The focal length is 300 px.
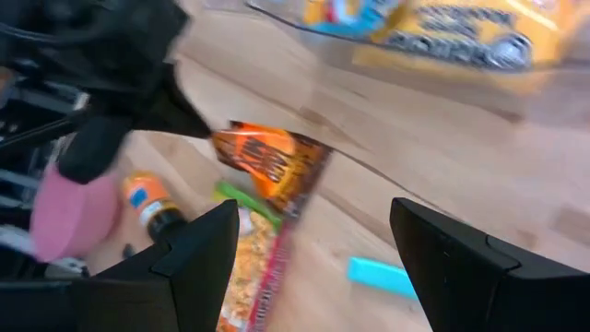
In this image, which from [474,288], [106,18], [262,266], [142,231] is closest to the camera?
[474,288]

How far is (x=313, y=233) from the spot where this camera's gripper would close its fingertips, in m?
0.174

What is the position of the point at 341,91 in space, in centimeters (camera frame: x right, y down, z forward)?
(4.6, -7.0, 29.0)

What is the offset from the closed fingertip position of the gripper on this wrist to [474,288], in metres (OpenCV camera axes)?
(0.033, 0.011, -0.038)

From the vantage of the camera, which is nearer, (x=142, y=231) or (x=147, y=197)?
(x=147, y=197)

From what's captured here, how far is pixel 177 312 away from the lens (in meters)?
0.063

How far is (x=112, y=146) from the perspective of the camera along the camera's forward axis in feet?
0.716

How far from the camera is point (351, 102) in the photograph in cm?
28.2

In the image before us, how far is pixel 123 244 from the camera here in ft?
1.438

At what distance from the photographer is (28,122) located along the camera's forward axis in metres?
1.386

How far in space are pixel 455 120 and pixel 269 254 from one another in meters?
0.186

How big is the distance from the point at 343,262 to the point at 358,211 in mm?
45

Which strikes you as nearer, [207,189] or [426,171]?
[426,171]

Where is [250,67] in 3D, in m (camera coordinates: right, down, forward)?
(-0.053, -0.118, 0.365)

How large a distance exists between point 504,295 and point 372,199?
192mm

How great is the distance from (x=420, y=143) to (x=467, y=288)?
0.605ft

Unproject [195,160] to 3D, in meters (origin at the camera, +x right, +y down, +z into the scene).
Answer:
(-0.125, -0.005, 0.386)

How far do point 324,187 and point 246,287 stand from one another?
11.2 centimetres

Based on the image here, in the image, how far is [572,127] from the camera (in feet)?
0.630

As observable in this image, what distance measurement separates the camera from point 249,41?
375mm

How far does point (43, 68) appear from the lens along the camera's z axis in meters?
0.212

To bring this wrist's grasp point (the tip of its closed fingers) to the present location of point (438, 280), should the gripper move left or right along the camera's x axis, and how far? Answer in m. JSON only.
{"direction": "right", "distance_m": 0.030}

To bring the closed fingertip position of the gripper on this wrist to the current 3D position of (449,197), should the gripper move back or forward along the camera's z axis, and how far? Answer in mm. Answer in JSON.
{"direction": "forward", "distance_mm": 114}

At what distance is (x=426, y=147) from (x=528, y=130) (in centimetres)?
6.6

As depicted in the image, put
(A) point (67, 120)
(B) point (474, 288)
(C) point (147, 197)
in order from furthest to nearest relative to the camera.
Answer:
(A) point (67, 120), (C) point (147, 197), (B) point (474, 288)

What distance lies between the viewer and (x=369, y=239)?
24.9 cm

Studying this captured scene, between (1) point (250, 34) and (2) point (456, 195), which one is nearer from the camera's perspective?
(2) point (456, 195)
